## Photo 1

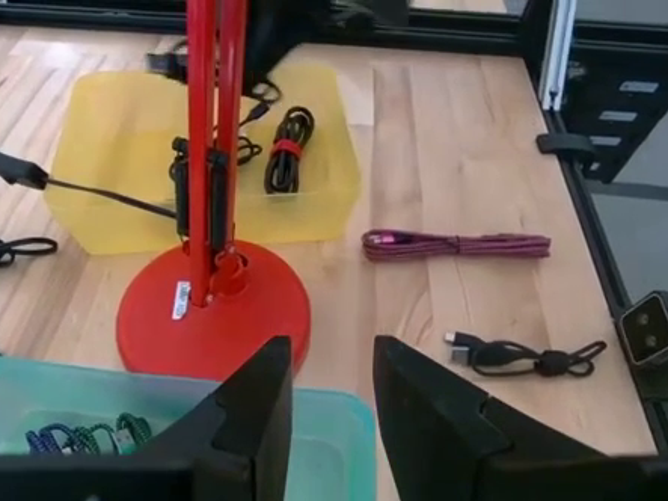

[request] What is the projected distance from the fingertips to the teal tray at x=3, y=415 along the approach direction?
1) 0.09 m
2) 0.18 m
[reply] 2
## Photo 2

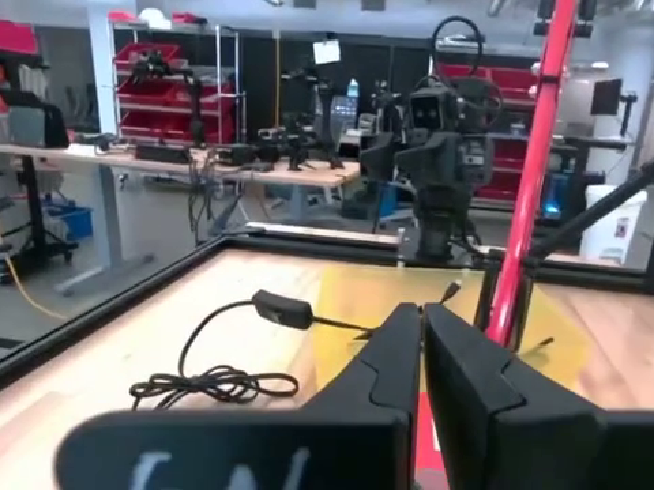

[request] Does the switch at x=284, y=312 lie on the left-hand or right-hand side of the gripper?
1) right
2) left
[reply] 2
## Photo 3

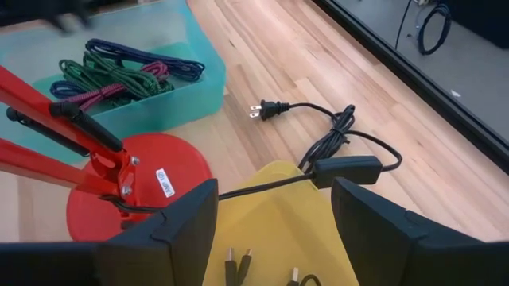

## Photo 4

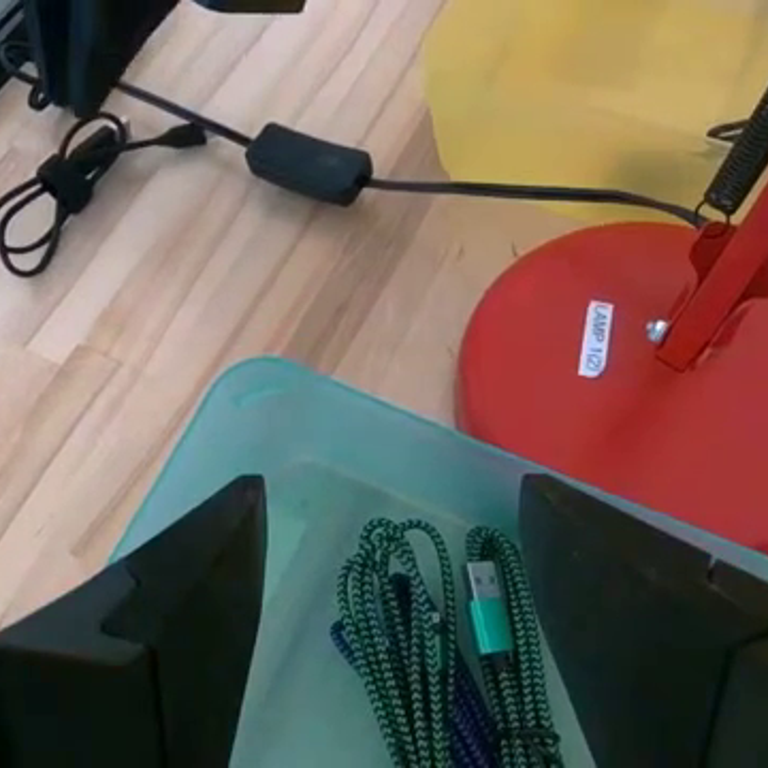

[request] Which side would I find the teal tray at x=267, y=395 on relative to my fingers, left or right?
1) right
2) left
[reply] 2
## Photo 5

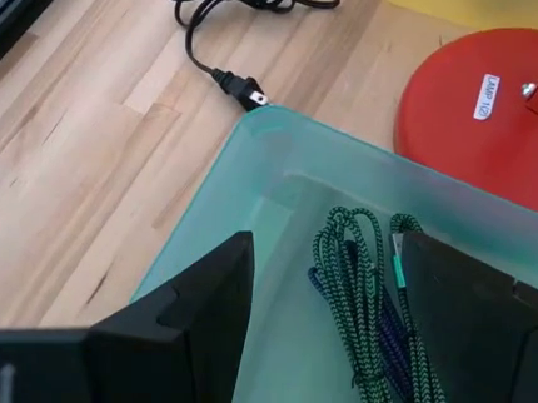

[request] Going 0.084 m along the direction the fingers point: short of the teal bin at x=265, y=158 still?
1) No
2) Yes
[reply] 2
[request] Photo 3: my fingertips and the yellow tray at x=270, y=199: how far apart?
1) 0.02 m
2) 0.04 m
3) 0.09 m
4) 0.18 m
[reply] 4
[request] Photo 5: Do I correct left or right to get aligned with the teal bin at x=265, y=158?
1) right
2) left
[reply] 2
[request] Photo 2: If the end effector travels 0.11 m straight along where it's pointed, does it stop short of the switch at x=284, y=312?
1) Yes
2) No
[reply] 1
